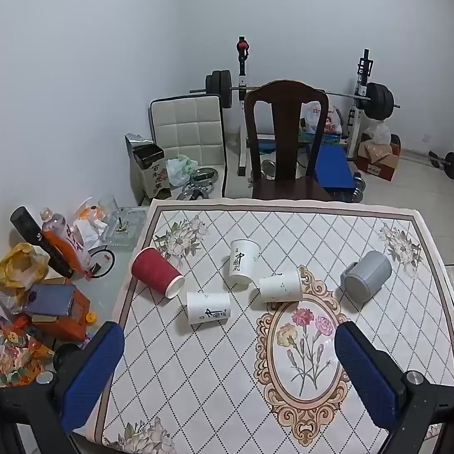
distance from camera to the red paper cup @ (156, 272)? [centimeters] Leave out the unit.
53.6
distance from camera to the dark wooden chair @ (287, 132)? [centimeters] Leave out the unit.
114.7
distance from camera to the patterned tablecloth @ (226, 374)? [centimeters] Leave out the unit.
45.3
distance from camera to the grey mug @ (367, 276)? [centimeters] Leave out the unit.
48.0
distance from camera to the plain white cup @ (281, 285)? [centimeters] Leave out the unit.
50.4
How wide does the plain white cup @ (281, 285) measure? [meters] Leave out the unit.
0.058
